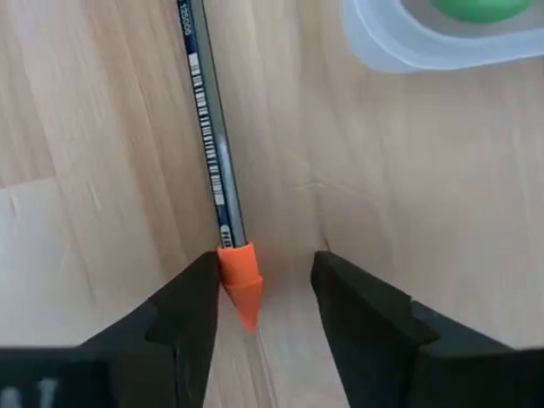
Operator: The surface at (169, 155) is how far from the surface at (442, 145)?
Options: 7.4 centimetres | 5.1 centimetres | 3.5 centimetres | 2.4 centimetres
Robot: 7.4 centimetres
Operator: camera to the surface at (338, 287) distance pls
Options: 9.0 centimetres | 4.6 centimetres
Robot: 9.0 centimetres
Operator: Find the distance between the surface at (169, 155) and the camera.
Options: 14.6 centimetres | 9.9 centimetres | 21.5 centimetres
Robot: 9.9 centimetres
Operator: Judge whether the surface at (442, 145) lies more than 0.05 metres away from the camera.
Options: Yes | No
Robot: Yes
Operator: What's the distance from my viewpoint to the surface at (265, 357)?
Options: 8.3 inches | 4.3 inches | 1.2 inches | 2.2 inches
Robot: 4.3 inches
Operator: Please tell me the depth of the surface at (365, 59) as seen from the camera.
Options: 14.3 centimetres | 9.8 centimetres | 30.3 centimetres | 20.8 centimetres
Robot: 9.8 centimetres
